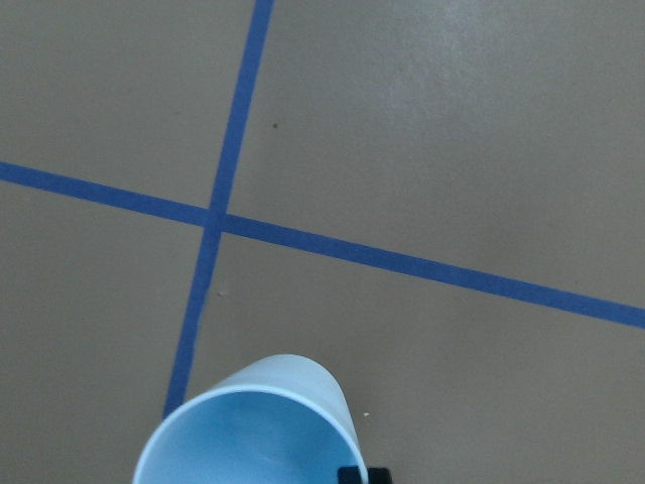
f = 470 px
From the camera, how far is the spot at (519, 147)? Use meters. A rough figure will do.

roughly 0.25 m

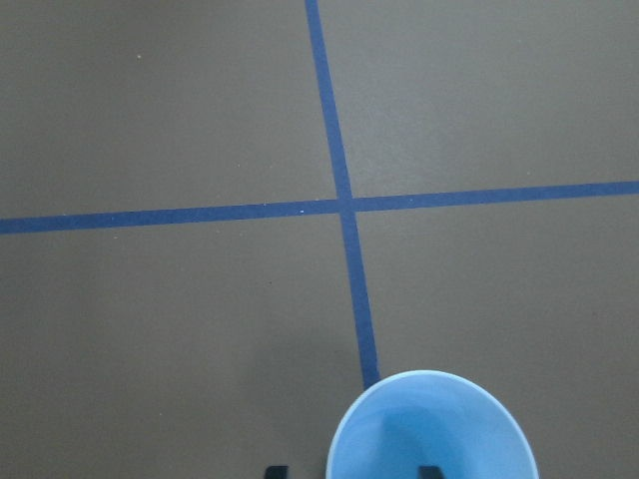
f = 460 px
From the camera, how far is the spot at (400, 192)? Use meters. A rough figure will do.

roughly 0.31 m

